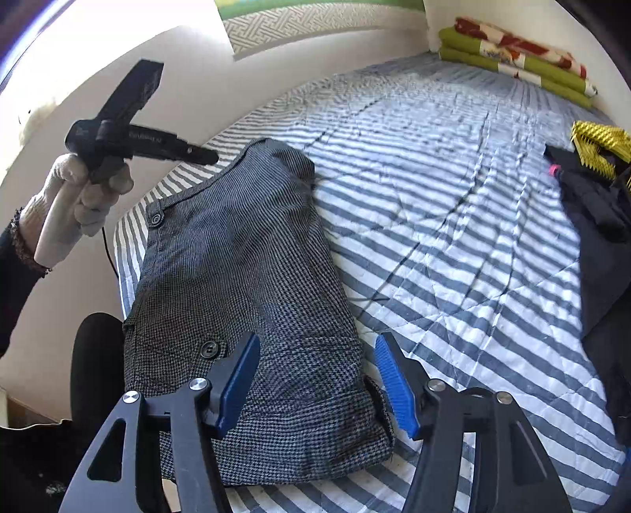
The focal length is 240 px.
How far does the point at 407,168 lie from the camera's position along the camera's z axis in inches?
10.68

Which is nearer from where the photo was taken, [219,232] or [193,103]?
[219,232]

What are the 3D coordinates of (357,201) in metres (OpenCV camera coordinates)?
(0.045, -0.080, 0.260)

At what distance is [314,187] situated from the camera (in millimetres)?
298

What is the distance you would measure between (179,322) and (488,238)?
30.0cm

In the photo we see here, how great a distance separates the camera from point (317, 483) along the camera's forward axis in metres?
0.121

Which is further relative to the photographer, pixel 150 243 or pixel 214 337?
pixel 150 243

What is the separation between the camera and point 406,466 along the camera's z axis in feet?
0.369

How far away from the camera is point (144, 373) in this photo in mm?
162

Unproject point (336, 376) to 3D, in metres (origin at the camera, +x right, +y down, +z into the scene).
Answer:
(0.012, 0.060, 0.136)

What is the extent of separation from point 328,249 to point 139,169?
678mm

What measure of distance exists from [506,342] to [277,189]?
0.265 m

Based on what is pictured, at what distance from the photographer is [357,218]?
246 millimetres

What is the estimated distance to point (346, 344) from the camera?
15.1cm

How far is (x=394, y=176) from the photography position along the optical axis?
0.882 feet

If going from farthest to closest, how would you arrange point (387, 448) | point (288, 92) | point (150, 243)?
point (288, 92) > point (150, 243) > point (387, 448)

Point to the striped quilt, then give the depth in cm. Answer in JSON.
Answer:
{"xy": [453, 220], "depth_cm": 20.8}

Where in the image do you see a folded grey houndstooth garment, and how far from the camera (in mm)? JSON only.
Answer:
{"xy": [244, 276], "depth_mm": 213}

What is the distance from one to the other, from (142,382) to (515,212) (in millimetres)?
395
